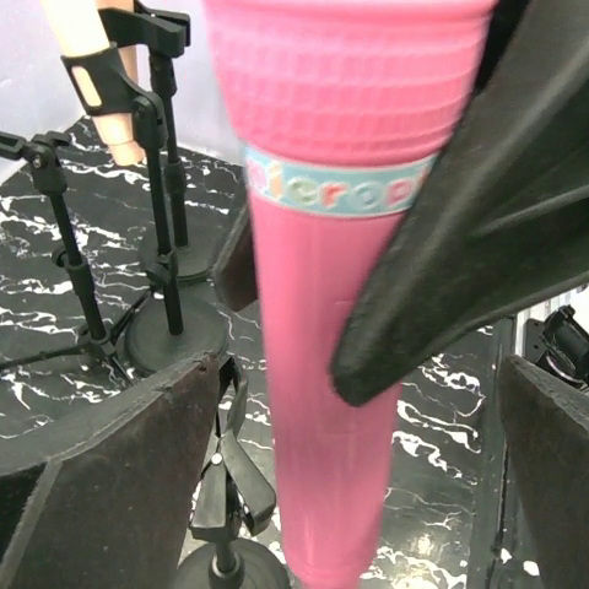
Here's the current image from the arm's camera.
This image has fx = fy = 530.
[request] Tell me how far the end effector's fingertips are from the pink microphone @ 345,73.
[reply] around 0.092 m
